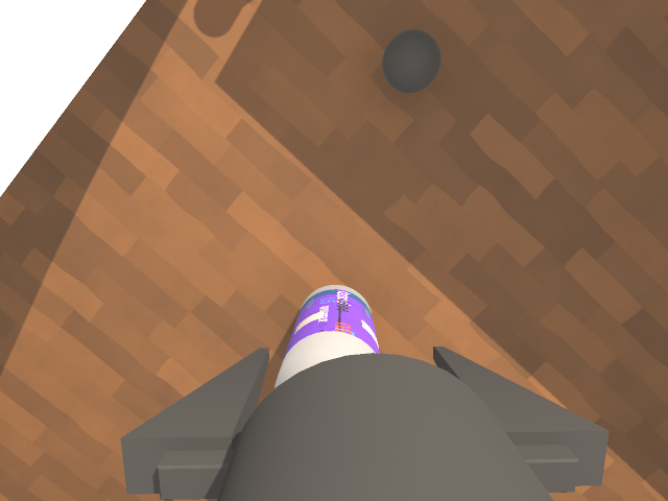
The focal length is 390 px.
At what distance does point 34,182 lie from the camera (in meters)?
0.33

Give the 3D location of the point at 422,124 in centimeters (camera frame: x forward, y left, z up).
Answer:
(31.8, -7.2, 10.2)

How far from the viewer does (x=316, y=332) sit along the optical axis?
23.8 cm

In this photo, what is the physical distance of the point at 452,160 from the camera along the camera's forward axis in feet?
1.06

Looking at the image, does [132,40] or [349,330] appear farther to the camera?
[132,40]

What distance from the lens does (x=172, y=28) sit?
0.31 meters

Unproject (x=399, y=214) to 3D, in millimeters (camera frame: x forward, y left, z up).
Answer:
(331, -55, 31)

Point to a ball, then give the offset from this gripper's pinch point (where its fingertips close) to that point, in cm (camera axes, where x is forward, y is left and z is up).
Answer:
(411, 61), offset (11.1, -4.7, 17.3)

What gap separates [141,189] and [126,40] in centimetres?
11.8

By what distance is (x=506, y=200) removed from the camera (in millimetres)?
327

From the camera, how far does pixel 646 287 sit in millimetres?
337

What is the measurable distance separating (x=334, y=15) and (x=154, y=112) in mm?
164

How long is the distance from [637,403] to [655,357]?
0.05m

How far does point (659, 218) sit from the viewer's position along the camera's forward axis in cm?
32.7

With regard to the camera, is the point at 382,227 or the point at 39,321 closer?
the point at 382,227

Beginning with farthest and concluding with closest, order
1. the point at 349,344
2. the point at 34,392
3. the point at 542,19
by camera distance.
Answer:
1. the point at 34,392
2. the point at 542,19
3. the point at 349,344

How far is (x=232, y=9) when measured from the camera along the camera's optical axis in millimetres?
307

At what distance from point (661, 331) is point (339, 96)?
34.5 centimetres
